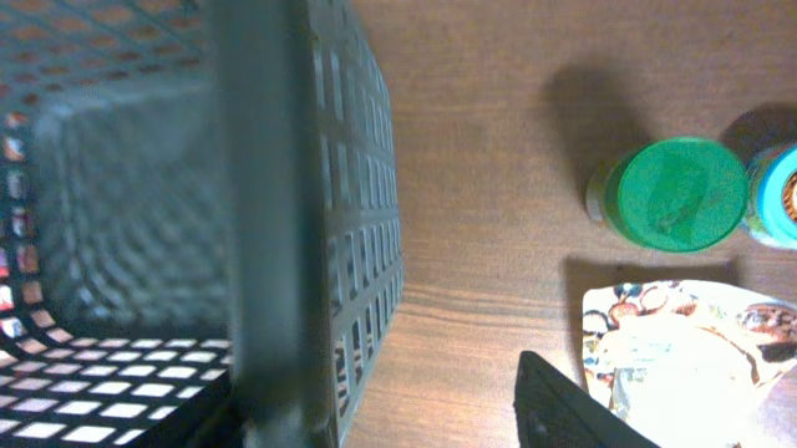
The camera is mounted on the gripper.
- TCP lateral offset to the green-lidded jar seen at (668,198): right by 15.4 cm
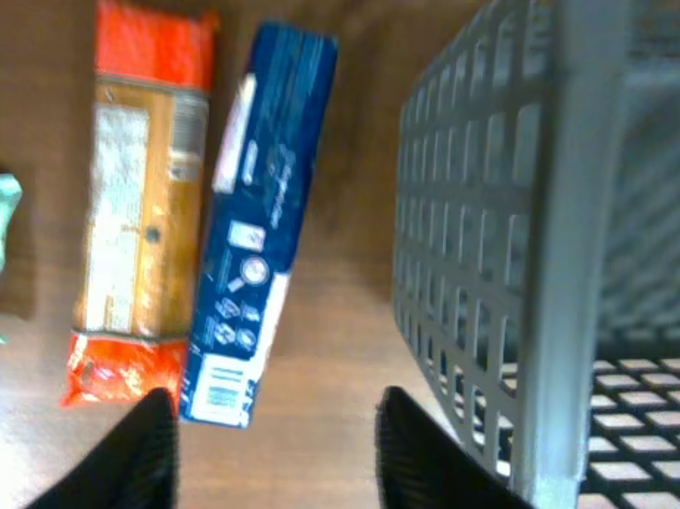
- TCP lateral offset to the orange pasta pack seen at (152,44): left by 9.7 cm
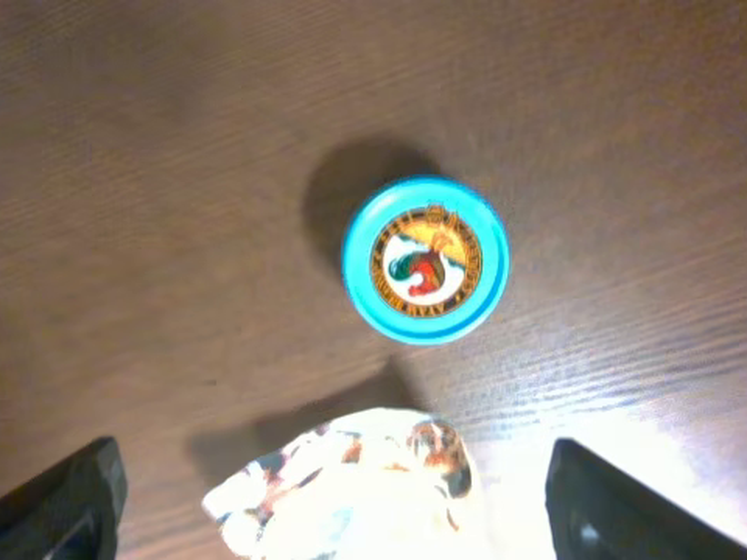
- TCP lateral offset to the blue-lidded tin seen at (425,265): right by 3.9 cm
